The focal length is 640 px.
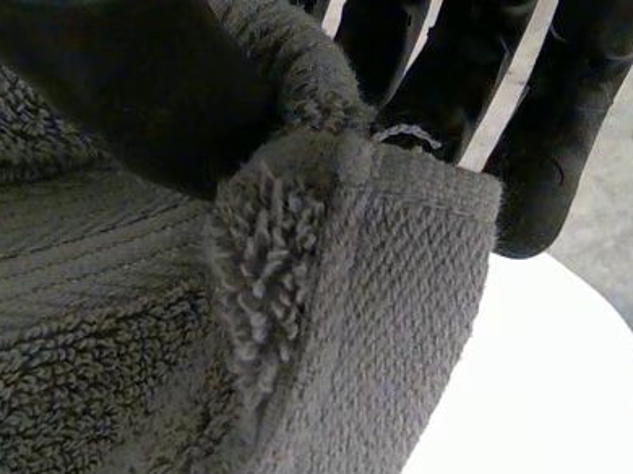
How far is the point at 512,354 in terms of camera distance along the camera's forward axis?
39.0 cm

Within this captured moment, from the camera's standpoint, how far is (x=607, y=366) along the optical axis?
18.76 inches

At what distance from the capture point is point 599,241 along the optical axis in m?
0.60

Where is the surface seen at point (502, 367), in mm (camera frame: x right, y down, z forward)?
(108, 76, 371)

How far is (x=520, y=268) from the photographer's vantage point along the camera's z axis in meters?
0.53

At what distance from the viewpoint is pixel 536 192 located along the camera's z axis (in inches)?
4.75

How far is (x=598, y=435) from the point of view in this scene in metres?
0.38

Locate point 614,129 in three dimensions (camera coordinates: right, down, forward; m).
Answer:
(0.261, -0.095, 0.563)

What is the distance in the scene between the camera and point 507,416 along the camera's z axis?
0.33 metres

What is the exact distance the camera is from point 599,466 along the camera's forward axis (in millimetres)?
354

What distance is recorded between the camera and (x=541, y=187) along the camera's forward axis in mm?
121

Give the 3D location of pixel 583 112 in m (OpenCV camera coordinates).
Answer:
(0.051, -0.023, 0.122)
